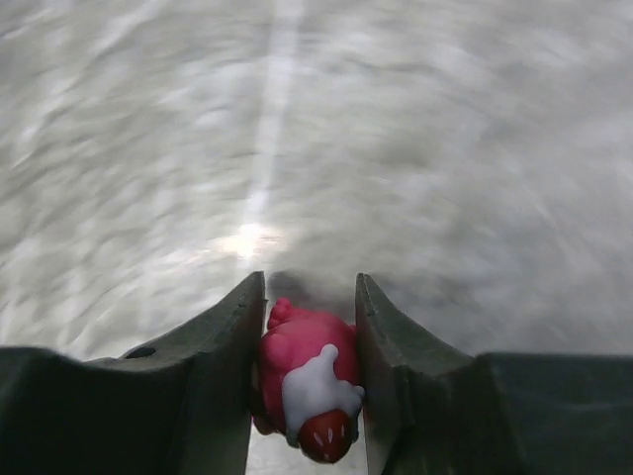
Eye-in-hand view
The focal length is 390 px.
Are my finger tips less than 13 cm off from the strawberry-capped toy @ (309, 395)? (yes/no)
yes
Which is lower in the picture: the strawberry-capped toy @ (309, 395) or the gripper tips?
the strawberry-capped toy @ (309, 395)
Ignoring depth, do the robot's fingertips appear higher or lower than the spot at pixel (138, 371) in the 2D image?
higher
